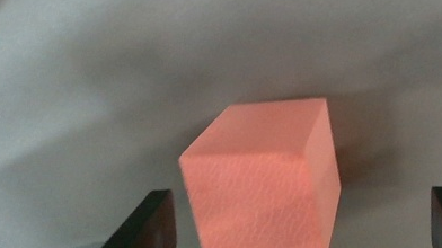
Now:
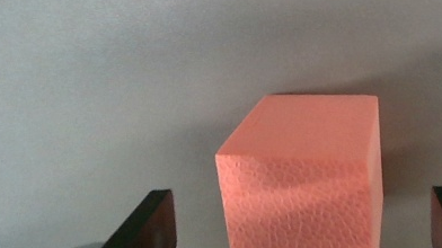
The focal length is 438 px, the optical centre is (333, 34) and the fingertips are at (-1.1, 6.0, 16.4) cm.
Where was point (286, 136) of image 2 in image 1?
[241, 138]
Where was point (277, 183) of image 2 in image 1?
[232, 178]
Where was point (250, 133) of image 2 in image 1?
[211, 137]
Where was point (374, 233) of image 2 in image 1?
[325, 216]
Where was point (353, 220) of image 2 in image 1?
[299, 204]
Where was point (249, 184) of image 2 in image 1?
[209, 180]
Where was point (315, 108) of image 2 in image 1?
[269, 113]
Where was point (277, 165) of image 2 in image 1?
[231, 161]
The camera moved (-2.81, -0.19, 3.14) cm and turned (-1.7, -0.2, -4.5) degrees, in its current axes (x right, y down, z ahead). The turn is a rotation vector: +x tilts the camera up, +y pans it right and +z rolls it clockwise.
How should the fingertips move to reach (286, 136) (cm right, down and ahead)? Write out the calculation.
Same point in image 1: (241, 138)
Lens distortion: small
With the camera's turn undone = (241, 138) rotated by (1.7, 0.2, 4.5) degrees = (236, 117)
Shift in x = 236 − 286 = -50 px
Pixels from centre = 236 − 333 = -97 px
Depth = (focal length × move right − pixels from centre × move ahead) ÷ shift = (438 × (-2.81) − (-97) × 3.14) ÷ (-50) = (-1230.78 − (-304.58)) ÷ (-50) = -926.2 ÷ (-50) = 18.5 cm
Right of the camera = (x − centre x) × depth ÷ focal length = (286 − 333) × 18.5 ÷ 438 = -2.0 cm
Down from the camera = (y − centre y) × depth ÷ focal length = (136 − 34) × 18.5 ÷ 438 = 4.3 cm
Offset = (right, down, depth) − fingertips = (-2.0, 4.3, 18.5) − (-1.1, 6.0, 16.4) = (-0.9, -1.7, 2.1) cm
Would closing now pinch that exact spot? no
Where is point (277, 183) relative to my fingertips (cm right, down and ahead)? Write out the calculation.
Same point in image 1: (232, 178)
Lens distortion: small
With the camera's turn undone = (232, 178) rotated by (1.7, 0.2, 4.5) degrees = (224, 155)
Shift in x = 224 − 277 = -53 px
Pixels from centre = 224 − 333 = -109 px
Depth = (focal length × move right − pixels from centre × move ahead) ÷ shift = (438 × (-2.81) − (-109) × 3.14) ÷ (-53) = (-1230.78 − (-342.26)) ÷ (-53) = -888.52 ÷ (-53) = 16.8 cm
Right of the camera = (x − centre x) × depth ÷ focal length = (277 − 333) × 16.8 ÷ 438 = -2.1 cm
Down from the camera = (y − centre y) × depth ÷ focal length = (183 − 34) × 16.8 ÷ 438 = 5.7 cm
Offset = (right, down, depth) − fingertips = (-2.1, 5.7, 16.8) − (-1.1, 6.0, 16.4) = (-1.0, -0.3, 0.4) cm
Would closing now pinch that exact spot? yes
